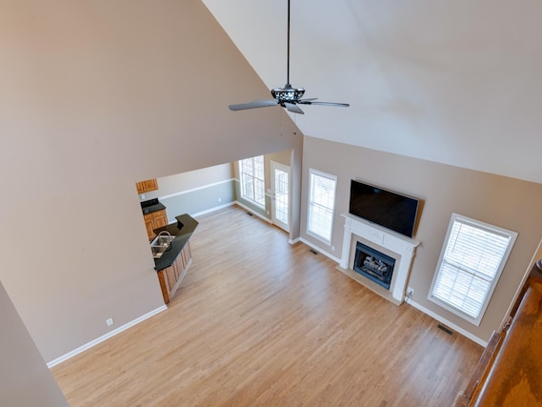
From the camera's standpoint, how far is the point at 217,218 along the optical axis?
910cm

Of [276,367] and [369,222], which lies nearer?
[276,367]

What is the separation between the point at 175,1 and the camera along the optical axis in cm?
382

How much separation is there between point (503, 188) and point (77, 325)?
22.8ft

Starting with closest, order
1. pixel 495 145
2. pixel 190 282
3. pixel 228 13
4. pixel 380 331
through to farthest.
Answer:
pixel 495 145, pixel 228 13, pixel 380 331, pixel 190 282

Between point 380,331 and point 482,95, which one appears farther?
point 380,331

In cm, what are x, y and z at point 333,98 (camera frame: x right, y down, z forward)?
(102, -169, 431)

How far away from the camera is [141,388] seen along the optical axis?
13.7 ft

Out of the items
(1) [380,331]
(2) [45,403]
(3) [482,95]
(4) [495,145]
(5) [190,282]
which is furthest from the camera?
(5) [190,282]

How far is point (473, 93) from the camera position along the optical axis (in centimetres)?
284

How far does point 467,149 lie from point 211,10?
14.1 ft

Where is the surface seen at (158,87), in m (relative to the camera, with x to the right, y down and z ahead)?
(-1.66, -1.73, 4.09)

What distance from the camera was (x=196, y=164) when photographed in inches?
191

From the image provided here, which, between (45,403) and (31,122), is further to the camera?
(31,122)

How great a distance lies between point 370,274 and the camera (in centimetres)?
605

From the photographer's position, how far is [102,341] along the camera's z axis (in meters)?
4.88

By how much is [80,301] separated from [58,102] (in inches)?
118

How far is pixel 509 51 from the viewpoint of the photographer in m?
2.26

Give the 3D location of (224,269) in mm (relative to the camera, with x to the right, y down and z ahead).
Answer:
(-1123, 1606, 6645)

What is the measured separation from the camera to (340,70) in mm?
3629

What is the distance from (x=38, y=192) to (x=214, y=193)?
592 centimetres

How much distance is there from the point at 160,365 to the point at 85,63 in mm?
4559

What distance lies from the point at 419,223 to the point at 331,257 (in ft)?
8.45
